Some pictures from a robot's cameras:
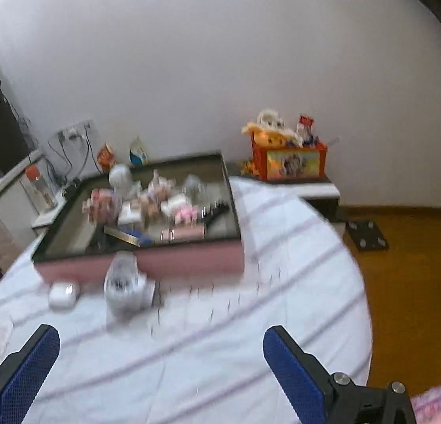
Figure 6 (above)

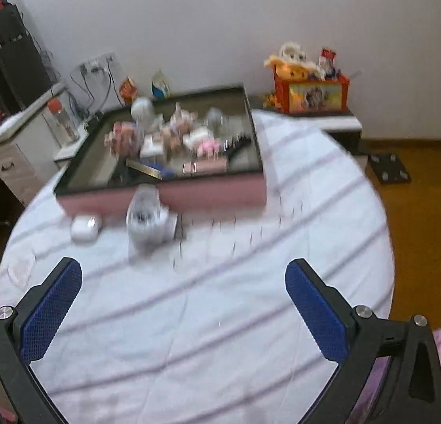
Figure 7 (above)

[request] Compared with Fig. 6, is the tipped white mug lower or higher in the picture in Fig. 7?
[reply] higher
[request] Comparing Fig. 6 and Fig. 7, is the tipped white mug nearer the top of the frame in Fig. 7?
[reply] yes
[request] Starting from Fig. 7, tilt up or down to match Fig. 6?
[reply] up
